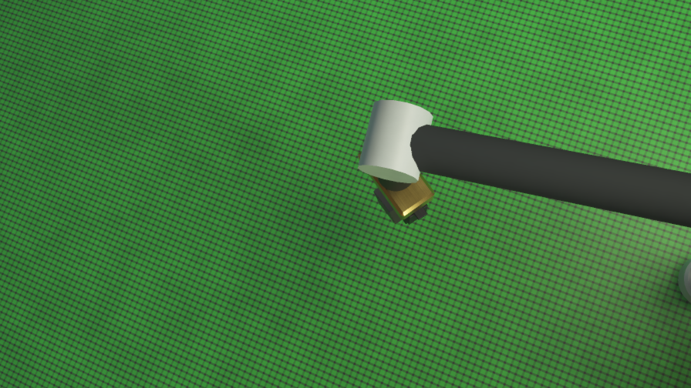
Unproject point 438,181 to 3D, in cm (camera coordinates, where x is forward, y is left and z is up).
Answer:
(105.8, -15.2, 2.1)

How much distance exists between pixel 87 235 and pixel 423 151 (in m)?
0.777

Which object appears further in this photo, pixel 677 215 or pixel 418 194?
pixel 418 194

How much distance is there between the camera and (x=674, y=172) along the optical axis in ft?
1.786

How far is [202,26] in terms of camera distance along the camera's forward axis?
1189mm

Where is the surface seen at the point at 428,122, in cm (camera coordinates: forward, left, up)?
(61.4, -7.9, 6.8)

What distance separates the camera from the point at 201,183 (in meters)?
1.131

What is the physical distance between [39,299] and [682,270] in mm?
1056

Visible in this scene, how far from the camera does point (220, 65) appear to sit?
1167 mm

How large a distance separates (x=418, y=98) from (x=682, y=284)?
49.3cm

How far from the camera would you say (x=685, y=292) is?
94.1cm

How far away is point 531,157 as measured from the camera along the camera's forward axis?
0.568 meters

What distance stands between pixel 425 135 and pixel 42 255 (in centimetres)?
85.0

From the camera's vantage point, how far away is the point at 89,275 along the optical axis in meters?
1.136

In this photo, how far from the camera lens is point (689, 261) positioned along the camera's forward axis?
95.3cm

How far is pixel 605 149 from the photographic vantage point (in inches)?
40.20

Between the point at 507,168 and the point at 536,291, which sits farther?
the point at 536,291

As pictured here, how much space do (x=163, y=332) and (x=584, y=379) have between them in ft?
2.224

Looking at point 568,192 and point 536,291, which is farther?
point 536,291

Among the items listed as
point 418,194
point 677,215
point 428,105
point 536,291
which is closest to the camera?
point 677,215

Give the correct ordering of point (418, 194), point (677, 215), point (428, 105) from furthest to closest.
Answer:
point (428, 105) > point (418, 194) > point (677, 215)

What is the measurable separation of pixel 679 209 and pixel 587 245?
0.481 m

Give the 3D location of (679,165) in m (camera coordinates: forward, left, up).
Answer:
(0.997, -0.515, 0.043)
